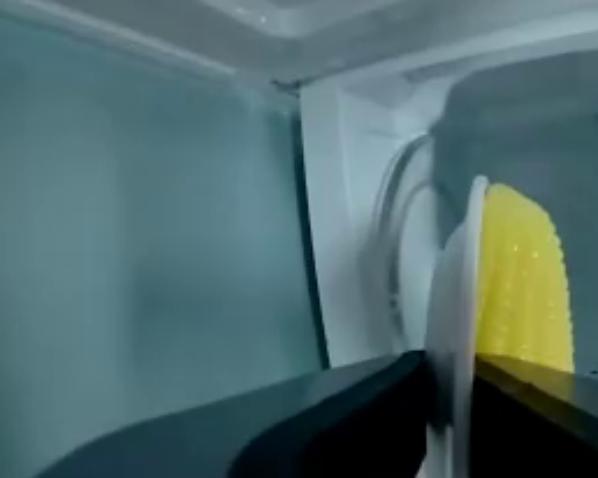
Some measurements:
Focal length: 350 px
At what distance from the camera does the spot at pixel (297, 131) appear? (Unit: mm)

It's roughly 211 mm from the lens.

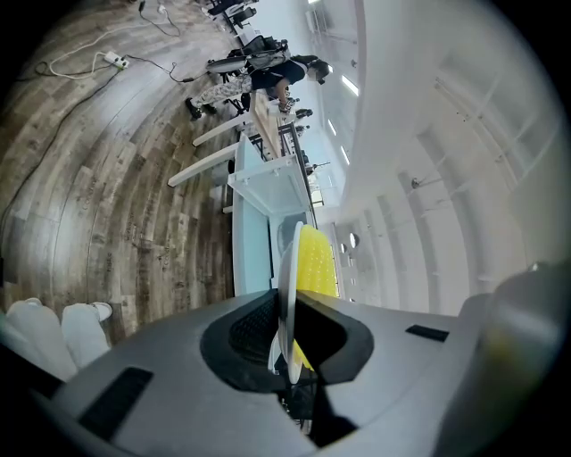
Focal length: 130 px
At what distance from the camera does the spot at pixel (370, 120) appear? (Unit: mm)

It's roughly 1770 mm from the lens.

